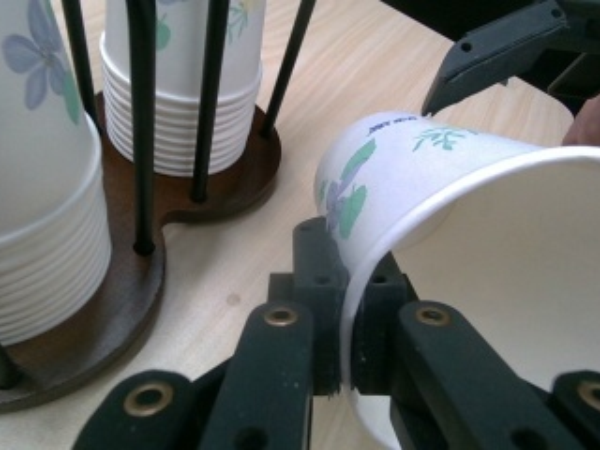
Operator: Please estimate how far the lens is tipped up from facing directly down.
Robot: 41 degrees.
